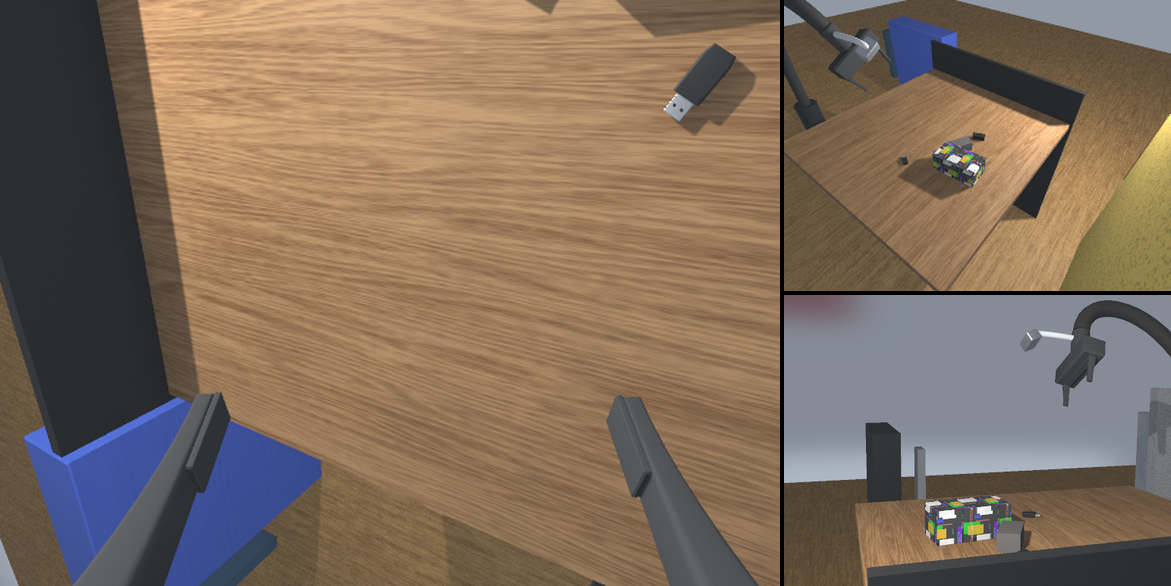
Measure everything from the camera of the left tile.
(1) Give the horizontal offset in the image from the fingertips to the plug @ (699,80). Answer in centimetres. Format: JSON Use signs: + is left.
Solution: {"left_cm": -16.7}
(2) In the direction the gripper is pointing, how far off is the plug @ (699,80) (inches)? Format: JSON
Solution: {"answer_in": 9.3}
